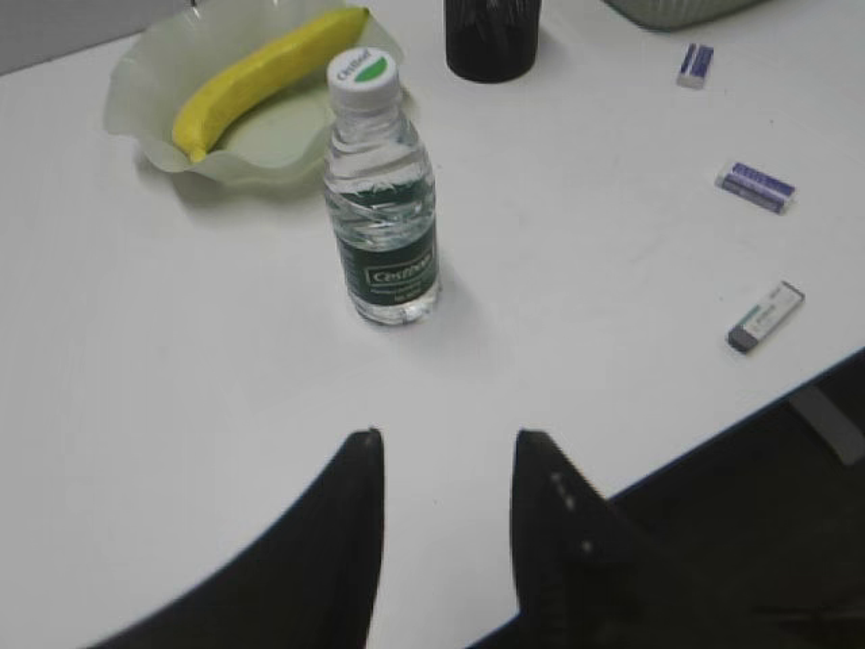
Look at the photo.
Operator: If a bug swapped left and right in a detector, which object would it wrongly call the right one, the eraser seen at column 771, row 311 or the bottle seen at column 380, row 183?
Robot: the bottle
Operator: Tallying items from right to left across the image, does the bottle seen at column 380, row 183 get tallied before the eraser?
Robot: no
